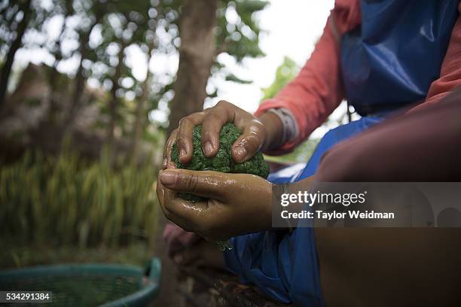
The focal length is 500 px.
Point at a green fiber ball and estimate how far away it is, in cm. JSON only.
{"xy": [220, 157], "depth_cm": 58.4}
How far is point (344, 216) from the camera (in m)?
0.489
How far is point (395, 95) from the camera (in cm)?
70.5
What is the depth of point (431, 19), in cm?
67.4
